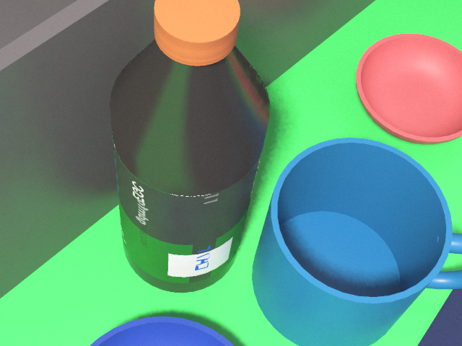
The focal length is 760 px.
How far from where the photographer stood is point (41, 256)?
0.410 meters

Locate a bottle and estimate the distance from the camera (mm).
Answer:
(187, 145), 293 mm

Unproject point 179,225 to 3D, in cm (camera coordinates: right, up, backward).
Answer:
(-2.3, -2.4, -34.2)

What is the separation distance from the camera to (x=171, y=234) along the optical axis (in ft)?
1.152

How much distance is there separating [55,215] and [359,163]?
159 millimetres

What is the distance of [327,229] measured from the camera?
0.439 metres

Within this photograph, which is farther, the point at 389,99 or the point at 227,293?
the point at 389,99

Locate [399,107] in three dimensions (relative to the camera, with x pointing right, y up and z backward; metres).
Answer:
(0.108, 0.042, -0.486)

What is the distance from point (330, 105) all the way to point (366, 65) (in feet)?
0.111

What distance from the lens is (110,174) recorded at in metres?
0.403

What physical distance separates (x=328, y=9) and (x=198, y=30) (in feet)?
0.774

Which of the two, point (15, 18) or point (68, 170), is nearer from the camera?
point (68, 170)

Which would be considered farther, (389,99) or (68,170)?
(389,99)

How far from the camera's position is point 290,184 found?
1.277 ft

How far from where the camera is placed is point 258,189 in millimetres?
453

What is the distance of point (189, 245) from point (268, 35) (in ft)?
0.465

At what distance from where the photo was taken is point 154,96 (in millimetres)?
286

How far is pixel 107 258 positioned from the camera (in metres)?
0.423
